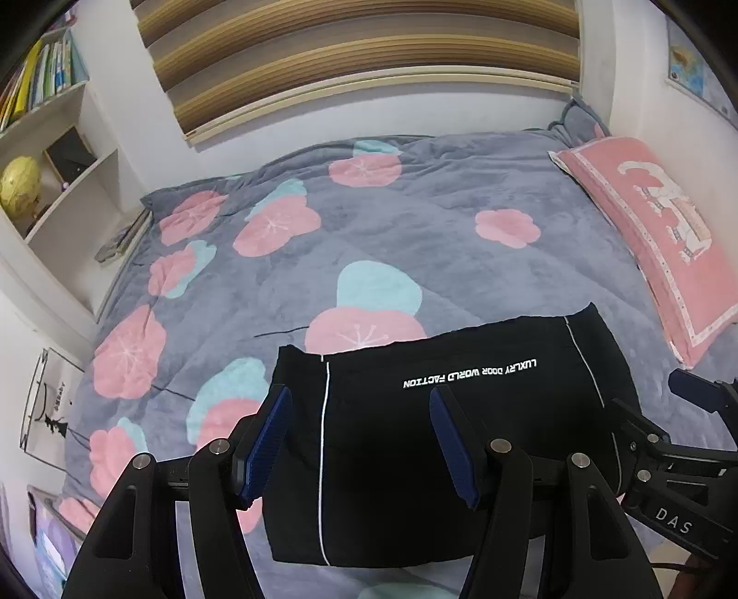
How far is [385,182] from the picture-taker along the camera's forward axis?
0.724m

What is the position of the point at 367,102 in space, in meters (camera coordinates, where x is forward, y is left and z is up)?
(0.717, -0.011, 0.672)

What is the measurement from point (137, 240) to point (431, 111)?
116.0 cm

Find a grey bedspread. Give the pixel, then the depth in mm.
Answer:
(392, 249), 582 mm

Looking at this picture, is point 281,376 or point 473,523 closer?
point 473,523

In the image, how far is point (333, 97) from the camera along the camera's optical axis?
69.9cm

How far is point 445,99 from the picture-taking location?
0.701 meters

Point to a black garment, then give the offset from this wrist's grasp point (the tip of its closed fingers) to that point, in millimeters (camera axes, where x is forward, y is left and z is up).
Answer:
(415, 414), offset (184, -61, -84)

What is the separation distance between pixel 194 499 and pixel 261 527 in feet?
1.199

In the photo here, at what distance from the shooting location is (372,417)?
327 millimetres

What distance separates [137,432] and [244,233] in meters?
0.569

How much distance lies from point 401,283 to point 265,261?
31.6cm

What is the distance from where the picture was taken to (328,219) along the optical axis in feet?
2.187

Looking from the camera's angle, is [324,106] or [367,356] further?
[324,106]

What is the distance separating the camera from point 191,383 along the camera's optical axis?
469 mm

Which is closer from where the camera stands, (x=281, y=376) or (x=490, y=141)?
(x=281, y=376)

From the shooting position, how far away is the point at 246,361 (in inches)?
18.86

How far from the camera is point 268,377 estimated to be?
0.453 metres

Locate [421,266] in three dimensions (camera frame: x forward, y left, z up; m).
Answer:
(0.546, -0.112, 0.093)
